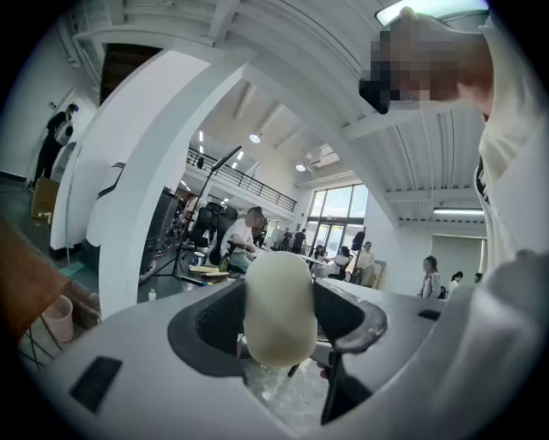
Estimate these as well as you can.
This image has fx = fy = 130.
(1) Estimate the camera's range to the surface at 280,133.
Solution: 581.8 cm
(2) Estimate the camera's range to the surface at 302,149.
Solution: 604.2 cm
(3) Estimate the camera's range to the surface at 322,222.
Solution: 611.3 cm
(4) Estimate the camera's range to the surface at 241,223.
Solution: 173.9 cm
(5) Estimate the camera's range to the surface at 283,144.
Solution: 615.4 cm
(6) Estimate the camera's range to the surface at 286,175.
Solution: 717.6 cm
